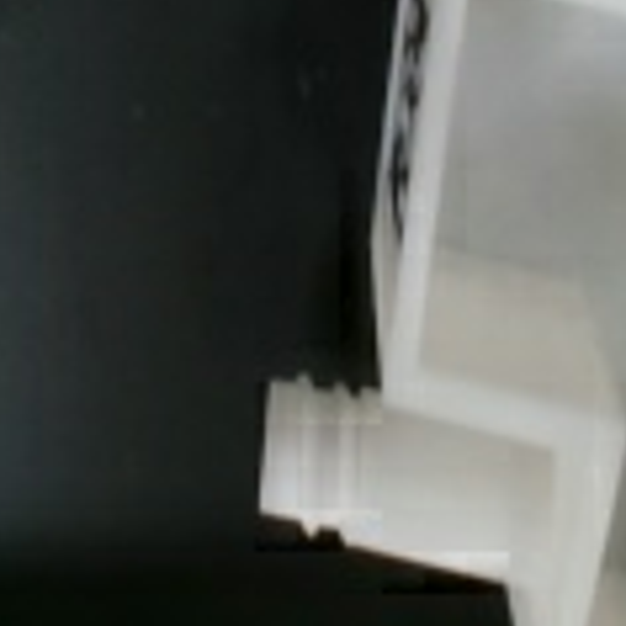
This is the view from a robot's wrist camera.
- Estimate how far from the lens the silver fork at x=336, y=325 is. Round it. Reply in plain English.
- I don't see the silver fork anywhere in the frame.
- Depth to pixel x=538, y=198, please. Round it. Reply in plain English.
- Somewhere near 0.14 m.
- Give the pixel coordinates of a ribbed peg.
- x=331, y=464
